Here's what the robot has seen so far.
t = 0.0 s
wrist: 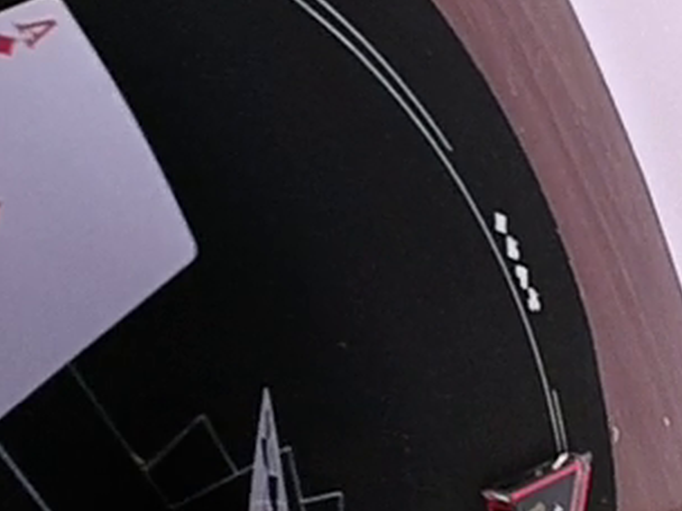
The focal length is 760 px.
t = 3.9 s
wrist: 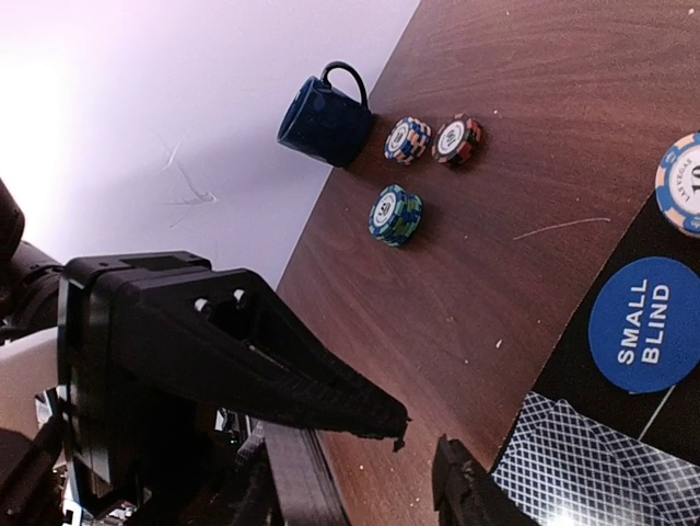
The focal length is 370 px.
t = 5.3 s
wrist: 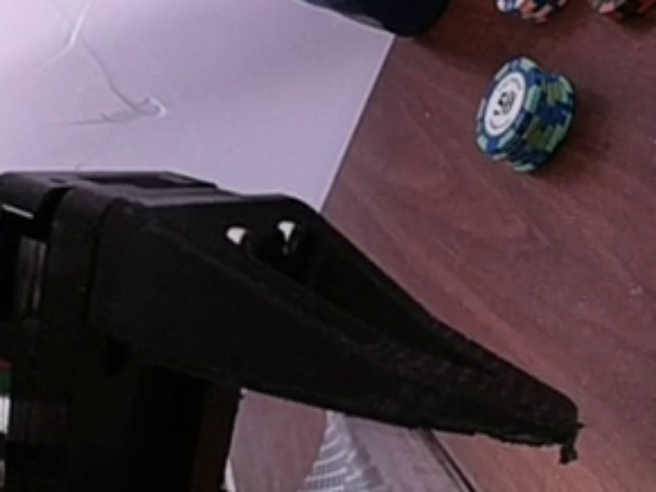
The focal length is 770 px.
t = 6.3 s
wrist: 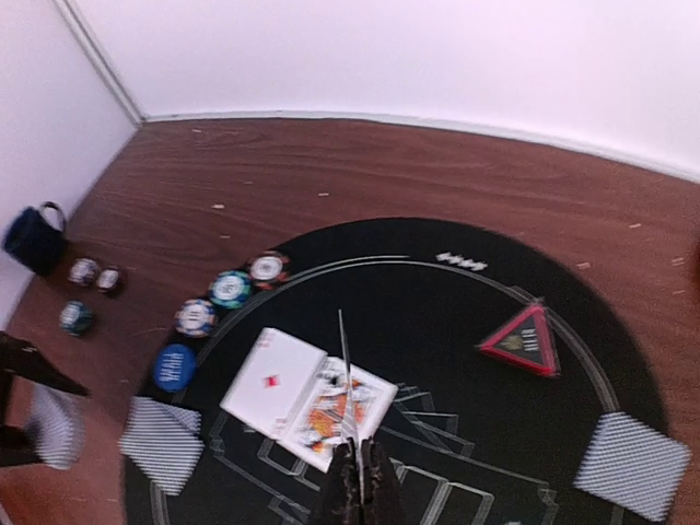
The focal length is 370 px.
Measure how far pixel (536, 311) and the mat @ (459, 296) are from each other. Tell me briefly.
I'd say 67 mm.

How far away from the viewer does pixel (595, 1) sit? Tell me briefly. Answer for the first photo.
401 mm, roughly.

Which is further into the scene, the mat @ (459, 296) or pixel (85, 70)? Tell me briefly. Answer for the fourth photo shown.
Pixel (85, 70) is more distant.

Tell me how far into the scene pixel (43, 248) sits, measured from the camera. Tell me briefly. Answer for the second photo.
It's roughly 458 mm from the lens.

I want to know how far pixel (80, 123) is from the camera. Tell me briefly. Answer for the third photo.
Looks like 558 mm.

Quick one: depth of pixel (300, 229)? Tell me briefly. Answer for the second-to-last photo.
Its depth is about 152 mm.

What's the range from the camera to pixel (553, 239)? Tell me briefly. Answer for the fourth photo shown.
Its depth is about 318 mm.

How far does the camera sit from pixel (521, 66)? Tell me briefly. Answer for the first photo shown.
About 309 mm from the camera.

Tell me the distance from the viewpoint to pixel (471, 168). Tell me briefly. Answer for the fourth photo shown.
Approximately 386 mm.

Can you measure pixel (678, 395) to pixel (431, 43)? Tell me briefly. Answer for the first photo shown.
Just about 286 mm.

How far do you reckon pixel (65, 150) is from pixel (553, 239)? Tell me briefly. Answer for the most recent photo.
It comes to 807 mm.

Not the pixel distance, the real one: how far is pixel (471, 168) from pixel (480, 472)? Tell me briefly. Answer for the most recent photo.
Around 301 mm, point to point.

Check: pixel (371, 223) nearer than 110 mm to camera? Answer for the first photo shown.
no

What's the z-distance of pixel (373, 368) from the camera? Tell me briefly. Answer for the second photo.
Close to 249 mm.

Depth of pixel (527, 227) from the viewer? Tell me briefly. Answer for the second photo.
The depth is 174 mm.

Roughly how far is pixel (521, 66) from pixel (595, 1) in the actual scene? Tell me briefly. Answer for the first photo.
It comes to 131 mm.

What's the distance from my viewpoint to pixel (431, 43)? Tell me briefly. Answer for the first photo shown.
Roughly 248 mm from the viewpoint.

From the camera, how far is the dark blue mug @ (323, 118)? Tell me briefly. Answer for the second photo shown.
About 381 mm from the camera.

